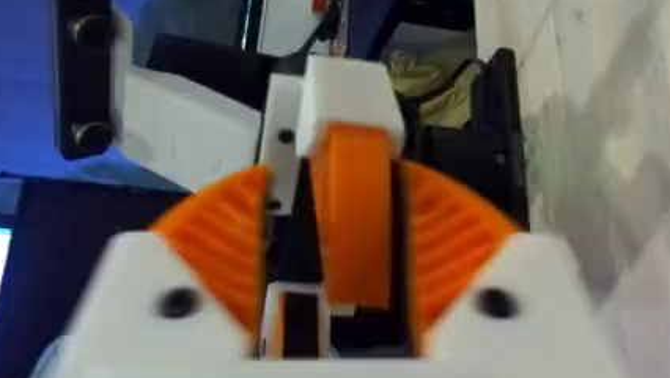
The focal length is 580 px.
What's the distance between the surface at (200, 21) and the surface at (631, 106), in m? 2.09 m.
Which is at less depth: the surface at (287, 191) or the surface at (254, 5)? The surface at (287, 191).
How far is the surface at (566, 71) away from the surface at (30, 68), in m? 2.39 m.
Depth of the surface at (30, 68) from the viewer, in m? 2.28 m.
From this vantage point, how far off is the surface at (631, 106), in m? 0.31 m.
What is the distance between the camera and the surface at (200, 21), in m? 2.19 m.
